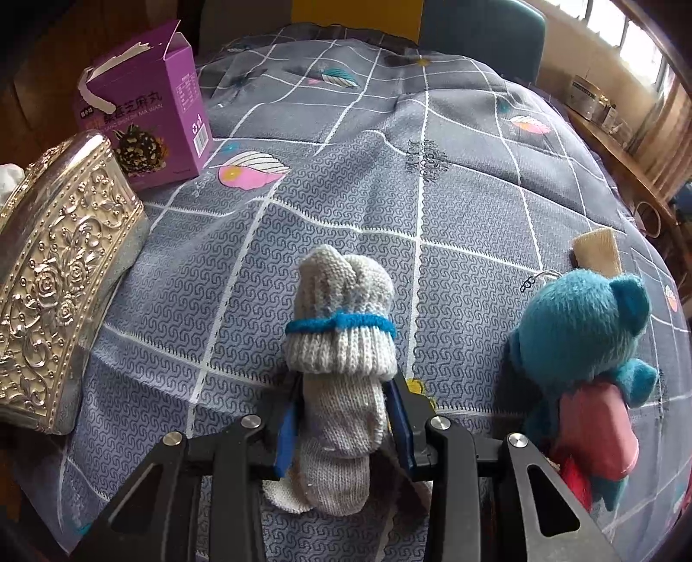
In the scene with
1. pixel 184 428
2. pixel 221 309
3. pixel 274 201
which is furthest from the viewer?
pixel 274 201

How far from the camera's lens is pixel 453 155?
0.715 feet

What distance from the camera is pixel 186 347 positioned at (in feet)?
0.412

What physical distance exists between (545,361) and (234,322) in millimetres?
165

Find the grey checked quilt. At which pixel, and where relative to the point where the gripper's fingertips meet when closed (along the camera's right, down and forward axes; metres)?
[433,216], offset (0.063, -0.098, 0.049)

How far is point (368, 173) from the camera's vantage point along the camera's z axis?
193mm

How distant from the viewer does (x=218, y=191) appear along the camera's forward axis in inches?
7.12

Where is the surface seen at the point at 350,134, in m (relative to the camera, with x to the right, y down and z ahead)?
(0.007, -0.165, 0.224)

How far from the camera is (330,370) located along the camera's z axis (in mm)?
85

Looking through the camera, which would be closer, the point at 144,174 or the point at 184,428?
the point at 184,428

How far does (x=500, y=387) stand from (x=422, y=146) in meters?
0.223

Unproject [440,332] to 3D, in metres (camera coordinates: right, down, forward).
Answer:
(0.053, 0.017, 0.140)

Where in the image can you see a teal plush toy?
(580, 346)

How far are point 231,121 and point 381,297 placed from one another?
284 mm

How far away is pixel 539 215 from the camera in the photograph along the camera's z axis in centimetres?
19.2

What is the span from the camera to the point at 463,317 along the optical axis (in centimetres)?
14.4

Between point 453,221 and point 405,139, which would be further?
point 405,139

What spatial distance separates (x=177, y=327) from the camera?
130mm

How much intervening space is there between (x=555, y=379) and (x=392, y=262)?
0.117 m

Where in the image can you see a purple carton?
[147, 108]

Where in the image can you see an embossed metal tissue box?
(56,277)
